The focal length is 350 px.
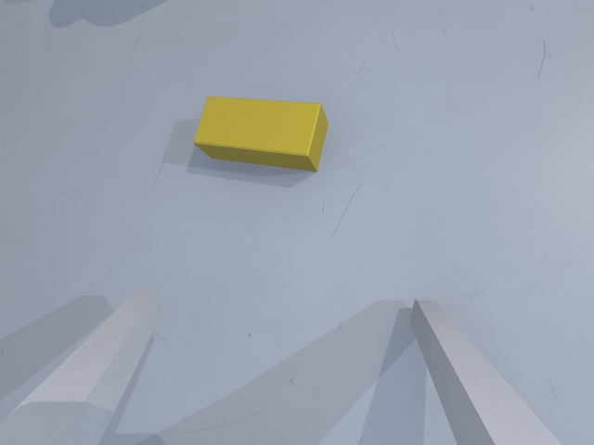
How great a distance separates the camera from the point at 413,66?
16.0 cm

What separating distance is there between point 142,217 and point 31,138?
0.107m

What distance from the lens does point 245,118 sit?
6.14 inches

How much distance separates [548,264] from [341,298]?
77mm

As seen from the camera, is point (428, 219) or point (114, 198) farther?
point (114, 198)

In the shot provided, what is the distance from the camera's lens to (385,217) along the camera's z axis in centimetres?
14.7

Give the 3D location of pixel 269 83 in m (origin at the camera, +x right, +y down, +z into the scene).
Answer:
(-0.014, -0.072, 0.180)

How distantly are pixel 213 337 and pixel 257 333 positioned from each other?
0.070ft

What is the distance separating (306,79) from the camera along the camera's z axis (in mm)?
174

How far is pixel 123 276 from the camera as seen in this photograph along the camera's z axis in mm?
175

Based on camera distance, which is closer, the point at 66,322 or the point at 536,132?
the point at 536,132

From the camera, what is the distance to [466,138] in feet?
0.478

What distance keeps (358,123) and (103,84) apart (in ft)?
0.526

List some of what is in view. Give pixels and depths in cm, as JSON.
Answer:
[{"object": "block", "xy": [263, 132], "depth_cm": 15.2}]

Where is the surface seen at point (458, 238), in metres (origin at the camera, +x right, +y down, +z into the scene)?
(0.064, 0.006, 0.137)

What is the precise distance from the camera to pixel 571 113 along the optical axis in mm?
137

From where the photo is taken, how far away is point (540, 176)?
135mm
